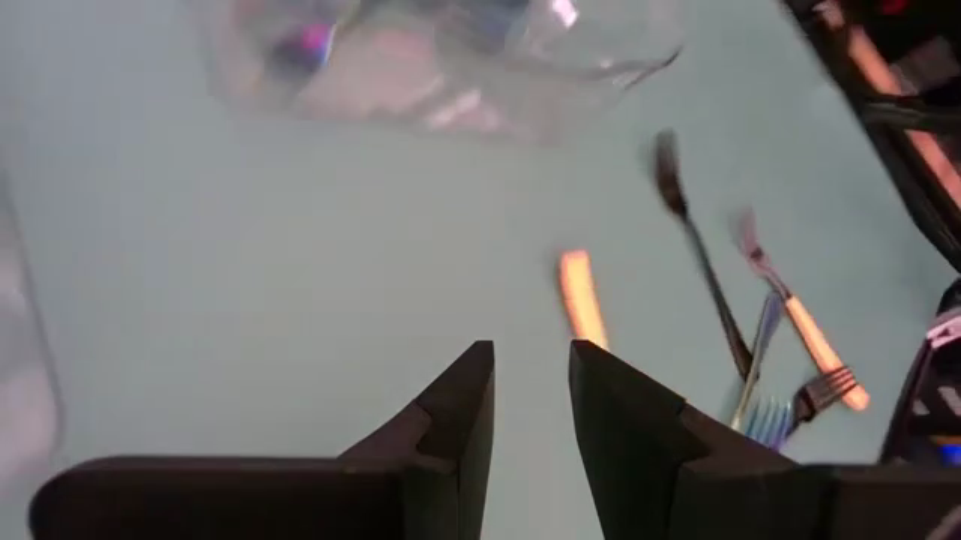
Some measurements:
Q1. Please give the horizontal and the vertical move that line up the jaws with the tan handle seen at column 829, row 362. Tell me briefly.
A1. 28 cm right and 15 cm down, roughly.

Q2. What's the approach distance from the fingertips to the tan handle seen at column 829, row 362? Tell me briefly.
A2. 26 cm in the pointing direction.

